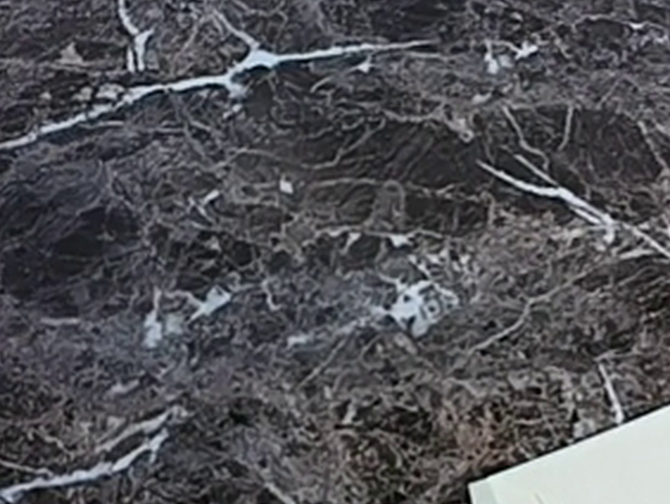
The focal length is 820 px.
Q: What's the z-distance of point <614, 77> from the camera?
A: ~47.6 centimeters
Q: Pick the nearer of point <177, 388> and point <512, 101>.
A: point <177, 388>
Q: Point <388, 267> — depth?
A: ~38.2 centimeters
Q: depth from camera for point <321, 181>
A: ~40.1 centimeters
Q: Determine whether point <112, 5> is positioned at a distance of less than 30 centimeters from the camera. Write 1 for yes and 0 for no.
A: 0
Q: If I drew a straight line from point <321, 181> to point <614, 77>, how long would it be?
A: ~20.7 centimeters
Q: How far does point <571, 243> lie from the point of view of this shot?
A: ~40.6 centimeters
